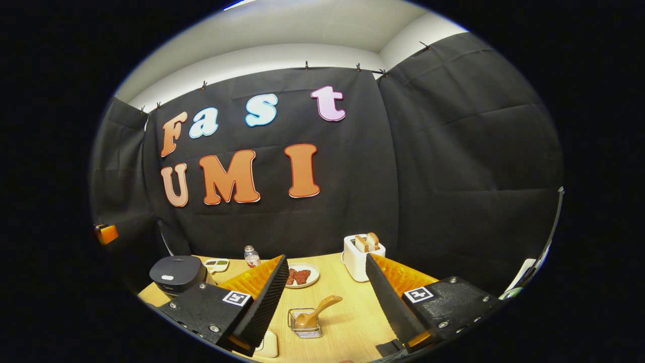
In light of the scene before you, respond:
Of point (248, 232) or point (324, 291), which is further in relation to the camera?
point (248, 232)

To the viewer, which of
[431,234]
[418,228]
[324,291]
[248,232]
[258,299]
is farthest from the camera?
[248,232]

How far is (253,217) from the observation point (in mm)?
806

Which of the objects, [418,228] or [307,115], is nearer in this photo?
[418,228]

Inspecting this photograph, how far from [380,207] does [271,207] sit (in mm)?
618

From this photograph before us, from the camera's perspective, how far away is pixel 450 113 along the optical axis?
1.612 ft

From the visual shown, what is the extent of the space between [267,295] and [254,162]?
81.3cm

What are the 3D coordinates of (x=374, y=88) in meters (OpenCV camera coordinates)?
(0.330, -0.727, 0.853)

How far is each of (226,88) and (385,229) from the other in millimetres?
1462

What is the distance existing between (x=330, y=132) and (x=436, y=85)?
2.214 feet

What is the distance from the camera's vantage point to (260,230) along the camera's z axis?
0.815m

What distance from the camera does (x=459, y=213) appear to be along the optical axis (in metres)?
0.508

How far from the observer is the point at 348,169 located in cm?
86.6

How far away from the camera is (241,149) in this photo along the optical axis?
771 millimetres

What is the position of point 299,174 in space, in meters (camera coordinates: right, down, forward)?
(-0.132, -0.065, 0.829)

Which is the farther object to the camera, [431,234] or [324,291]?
[431,234]

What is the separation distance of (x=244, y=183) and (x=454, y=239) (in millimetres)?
1089

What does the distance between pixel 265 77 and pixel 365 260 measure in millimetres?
1230

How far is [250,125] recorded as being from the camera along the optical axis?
0.771 meters

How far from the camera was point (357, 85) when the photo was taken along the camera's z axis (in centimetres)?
85.5

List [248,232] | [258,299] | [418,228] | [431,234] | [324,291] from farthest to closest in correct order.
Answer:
[248,232]
[418,228]
[431,234]
[324,291]
[258,299]

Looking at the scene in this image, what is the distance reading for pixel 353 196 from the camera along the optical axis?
2.879 feet

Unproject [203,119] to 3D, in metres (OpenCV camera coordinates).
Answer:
(-0.764, -0.475, 0.718)
